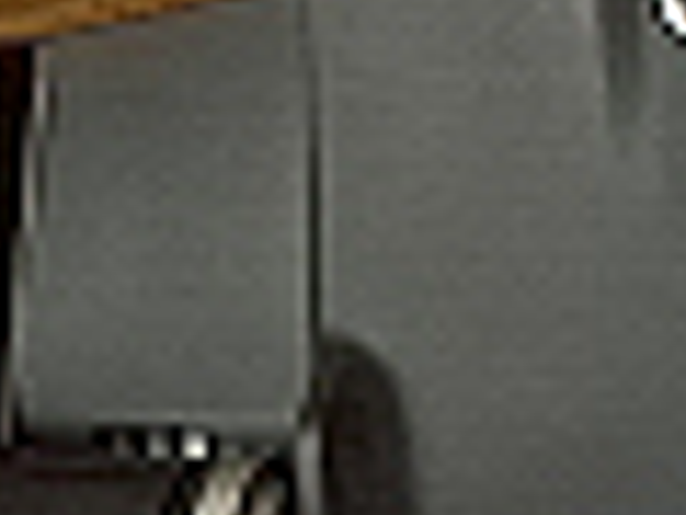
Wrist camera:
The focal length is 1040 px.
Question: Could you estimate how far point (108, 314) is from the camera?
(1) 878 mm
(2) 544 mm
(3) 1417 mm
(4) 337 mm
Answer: 2

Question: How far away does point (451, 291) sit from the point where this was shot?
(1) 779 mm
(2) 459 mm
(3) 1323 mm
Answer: 2

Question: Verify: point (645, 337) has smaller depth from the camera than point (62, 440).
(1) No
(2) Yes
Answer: 2

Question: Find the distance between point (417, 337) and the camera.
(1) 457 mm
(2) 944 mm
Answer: 1

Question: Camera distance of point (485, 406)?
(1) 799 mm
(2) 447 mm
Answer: 2

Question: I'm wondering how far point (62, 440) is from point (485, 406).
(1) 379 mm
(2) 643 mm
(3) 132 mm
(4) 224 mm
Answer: 4

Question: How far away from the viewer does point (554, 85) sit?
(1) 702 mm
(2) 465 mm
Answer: 2

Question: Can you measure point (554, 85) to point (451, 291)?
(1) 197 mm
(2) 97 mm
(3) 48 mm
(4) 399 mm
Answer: 2

